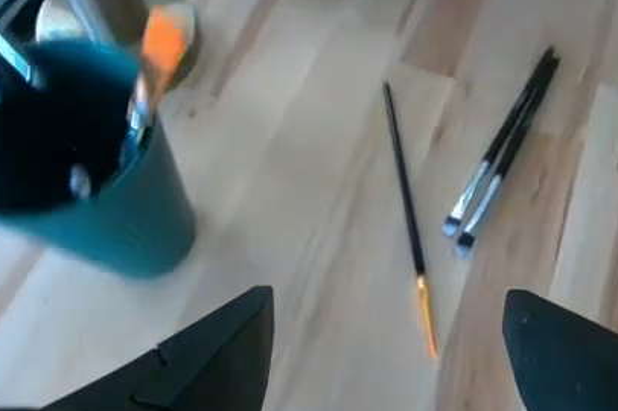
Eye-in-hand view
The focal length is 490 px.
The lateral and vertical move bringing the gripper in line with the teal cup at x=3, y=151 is 153 millimetres to the left and 18 millimetres up.
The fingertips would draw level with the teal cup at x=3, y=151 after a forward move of 104 millimetres.
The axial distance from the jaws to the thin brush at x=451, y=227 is 163 millimetres.
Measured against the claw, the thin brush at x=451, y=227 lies right.
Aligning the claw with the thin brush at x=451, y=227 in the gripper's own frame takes 47 millimetres to the right and 35 millimetres down.
